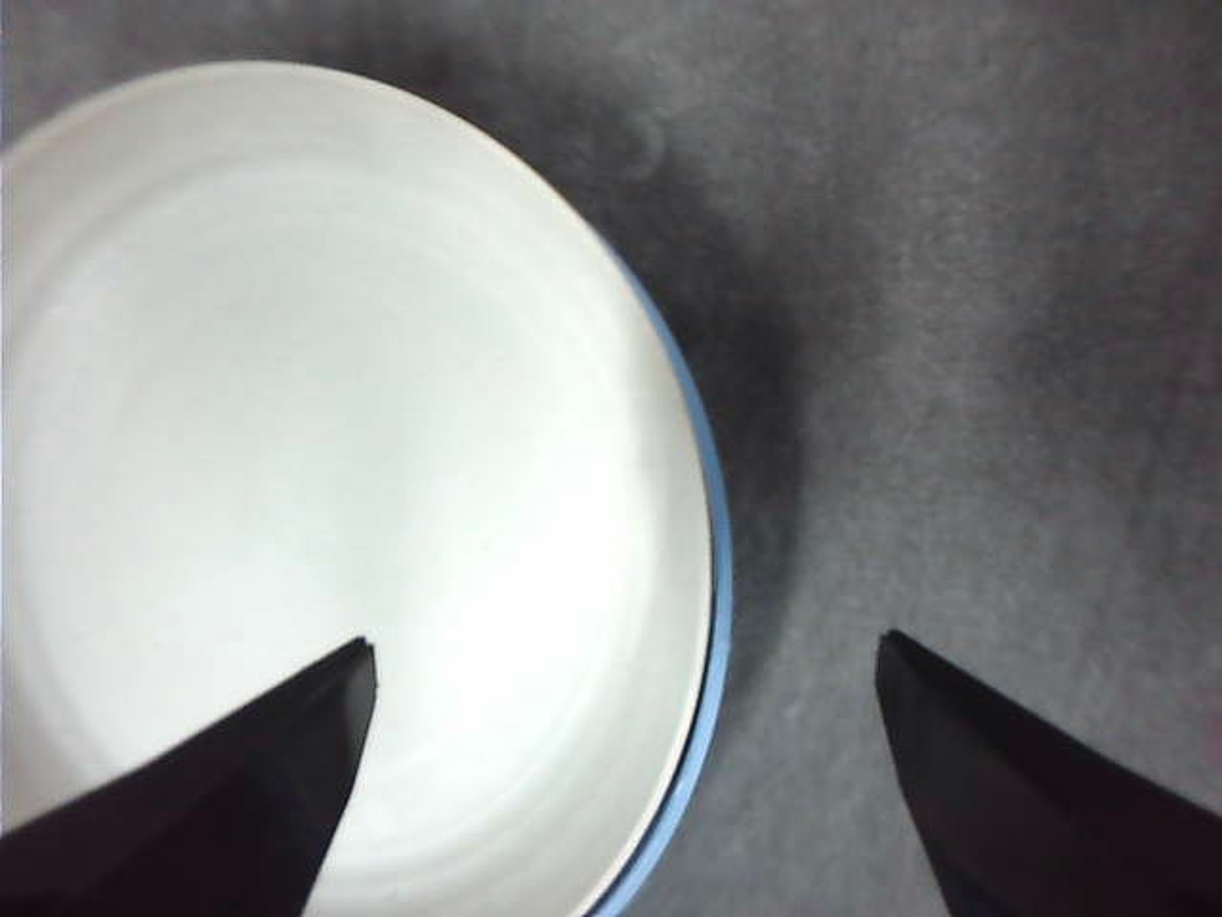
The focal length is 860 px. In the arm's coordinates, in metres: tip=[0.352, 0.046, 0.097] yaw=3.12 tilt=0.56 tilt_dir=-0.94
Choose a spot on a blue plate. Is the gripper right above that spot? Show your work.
Blue plate: at (713, 472)
Spot straight below the gripper: (715, 624)
Offset right in the image: about -0.001 m
Offset up in the image: about 0.030 m
Image right, in the arm's axes = (cos(yaw), sin(yaw)) = (cos(3.12), sin(3.12)) = (-1.000, 0.022)
Image up, in the arm's axes = (-sin(yaw), cos(yaw)) = (-0.022, -1.000)
Move = offset right * image right + offset up * image up = -0.001 * (-1.000, 0.022) + 0.030 * (-0.022, -1.000) = (0.000, -0.030) m
Goal = tip + move = (0.352, 0.046) + (0.000, -0.030) = (0.352, 0.016) m
Distance to move = sqrt(0.000^2 + (-0.030)^2) = 0.030 m
Lined up (within 0.02 m)? 0.030 >= 0.02, so no
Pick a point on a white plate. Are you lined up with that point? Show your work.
White plate: at (325, 476)
Spot straight below the gripper: (715, 624)
Offset right in the image: about -0.105 m
Offset up in the image: about 0.030 m
Image right, in the arm's axes = (cos(yaw), sin(yaw)) = (cos(3.12), sin(3.12)) = (-1.000, 0.022)
Image up, in the arm's axes = (-sin(yaw), cos(yaw)) = (-0.022, -1.000)
Move = offset right * image right + offset up * image up = -0.105 * (-1.000, 0.022) + 0.030 * (-0.022, -1.000) = (0.104, -0.032) m
Goal = tip + move = (0.352, 0.046) + (0.104, -0.032) = (0.456, 0.014) m
Distance to move = sqrt(0.104^2 + (-0.032)^2) = 0.109 m
Lined up (within 0.02 m)? 0.109 >= 0.02, so no
